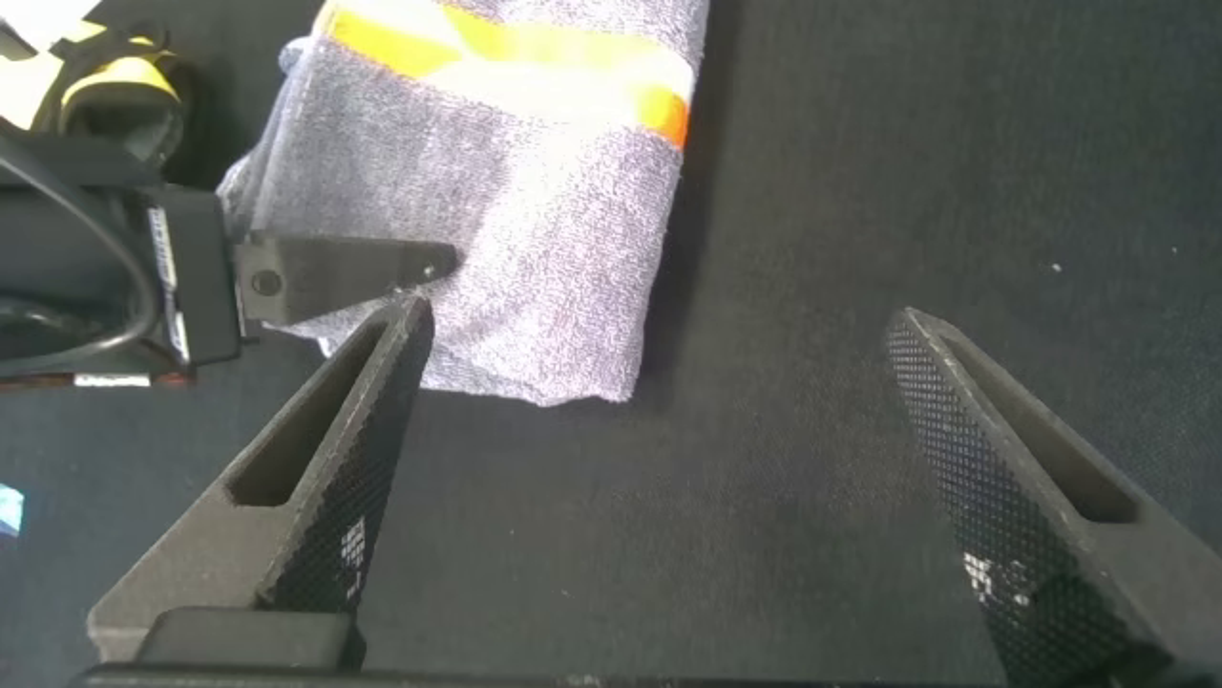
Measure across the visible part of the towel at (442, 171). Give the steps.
True span ≈ 15.7 cm
Edges: (261, 137), (667, 213)
Span in the image = √((667 − 261)² + (213 − 137)²) = 413 px
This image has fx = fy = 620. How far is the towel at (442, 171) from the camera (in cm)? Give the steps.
Depth = focal length × true span / span in the image = 620 × 15.7 / 413 = 23.6 cm
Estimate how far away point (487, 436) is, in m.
0.277
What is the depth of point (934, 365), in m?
0.107
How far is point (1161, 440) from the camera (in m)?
0.226
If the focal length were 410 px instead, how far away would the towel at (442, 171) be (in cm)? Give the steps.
Depth = focal length × true span / span in the image = 410 × 15.7 / 413 = 15.6 cm
